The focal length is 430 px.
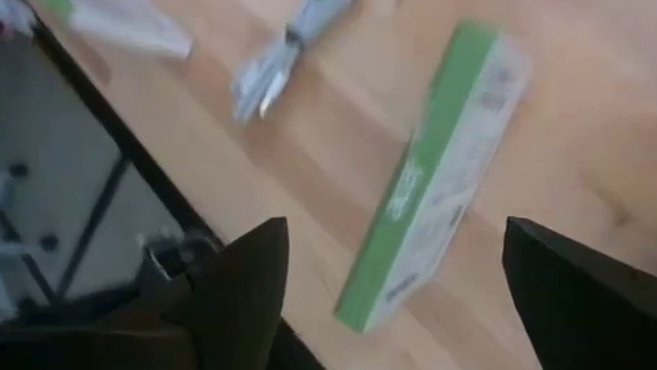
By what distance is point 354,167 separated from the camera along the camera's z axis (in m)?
0.247

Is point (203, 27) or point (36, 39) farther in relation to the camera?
point (36, 39)

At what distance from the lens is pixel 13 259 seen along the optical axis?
2236mm

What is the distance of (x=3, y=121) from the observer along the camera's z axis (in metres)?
2.195

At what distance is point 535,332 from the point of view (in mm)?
91

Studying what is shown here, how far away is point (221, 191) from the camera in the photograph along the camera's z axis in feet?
1.002

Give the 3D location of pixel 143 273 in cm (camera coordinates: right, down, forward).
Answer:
(-11.0, 5.3, 26.9)

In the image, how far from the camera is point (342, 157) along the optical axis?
25.1cm

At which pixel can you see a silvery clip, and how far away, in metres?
(289, 39), 0.254 metres

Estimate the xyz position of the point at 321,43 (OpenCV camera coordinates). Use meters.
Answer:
(-0.004, -0.084, 0.252)

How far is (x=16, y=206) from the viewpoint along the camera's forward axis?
2.192m

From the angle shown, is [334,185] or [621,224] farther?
[334,185]

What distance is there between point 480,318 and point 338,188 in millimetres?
104

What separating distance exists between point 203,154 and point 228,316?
10.11 inches

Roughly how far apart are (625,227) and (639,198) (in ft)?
0.045

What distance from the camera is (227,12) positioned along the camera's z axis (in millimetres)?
288

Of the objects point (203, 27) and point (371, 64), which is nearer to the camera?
point (371, 64)

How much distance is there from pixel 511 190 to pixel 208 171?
203mm

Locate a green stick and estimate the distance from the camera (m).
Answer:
(435, 182), 0.146 m
